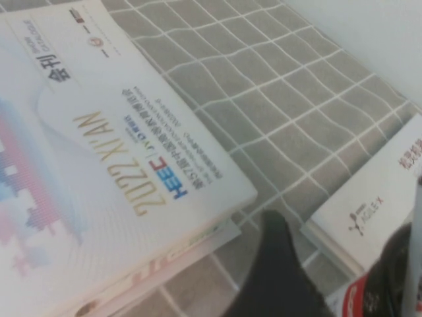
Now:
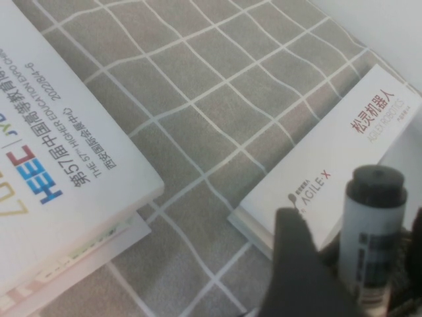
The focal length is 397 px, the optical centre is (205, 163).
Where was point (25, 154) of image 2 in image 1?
[161, 163]
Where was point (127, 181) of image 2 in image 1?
[231, 189]
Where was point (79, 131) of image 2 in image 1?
[195, 149]
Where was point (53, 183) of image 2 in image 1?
[181, 185]
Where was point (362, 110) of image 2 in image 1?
[407, 151]
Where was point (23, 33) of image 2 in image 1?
[150, 77]
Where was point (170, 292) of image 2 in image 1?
hidden
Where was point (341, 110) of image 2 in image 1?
[390, 150]
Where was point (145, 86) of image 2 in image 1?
[230, 122]
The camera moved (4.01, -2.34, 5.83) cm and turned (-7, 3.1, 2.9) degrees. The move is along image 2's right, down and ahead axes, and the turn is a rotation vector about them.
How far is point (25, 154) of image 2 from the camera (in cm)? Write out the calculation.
In image 1: (161, 163)
Lens distortion: small
With the camera's turn undone = (161, 163) rotated by (7, -3.1, -2.9) degrees = (138, 117)
Disparity in x = 138 - 25 = 113 px
Pixels from centre = 138 - 205 = -67 px
Depth = (focal length * move right - pixels from centre * move ahead) / disparity = (397 * 4.01 - (-67) * 5.83) / 113 = (1591.97 - (-390.61)) / 113 = 1982.58 / 113 = 17.5 cm
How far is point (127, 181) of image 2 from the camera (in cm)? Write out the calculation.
In image 1: (231, 189)
Lens distortion: small
With the camera's turn undone = (231, 189) rotated by (7, -3.1, -2.9) degrees = (210, 140)
Disparity in x = 210 - 127 = 83 px
Pixels from centre = 210 - 205 = 5 px
Depth = (focal length * move right - pixels from centre * move ahead) / disparity = (397 * 4.01 - 5 * 5.83) / 83 = (1591.97 - 29.15) / 83 = 1562.82 / 83 = 18.8 cm
